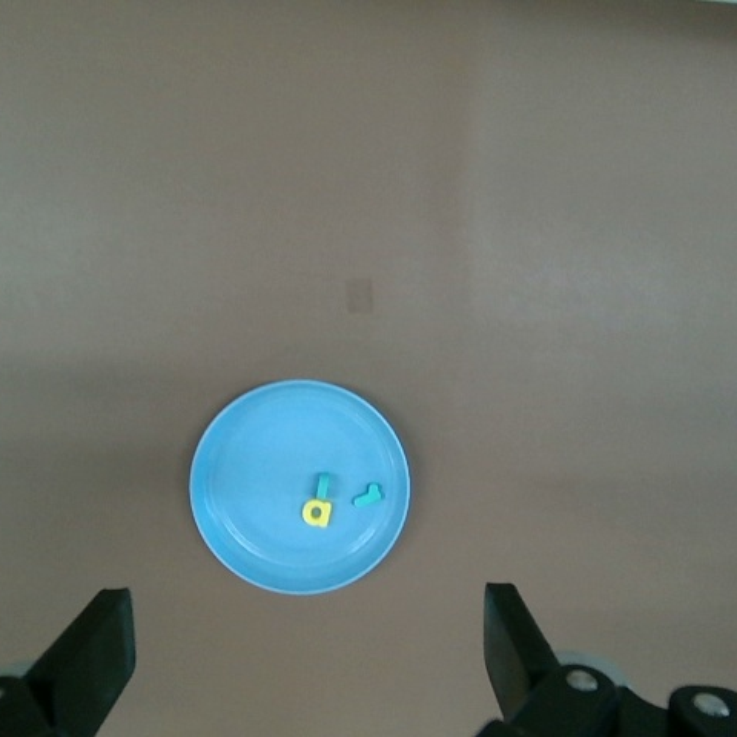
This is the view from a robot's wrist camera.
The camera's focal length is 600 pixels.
From the wrist camera, does the blue plate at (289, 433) show up left or right of the gripper?
Left

how far is the blue plate in front of gripper along the direction its pointing
Answer in metres.
Around 0.383 m

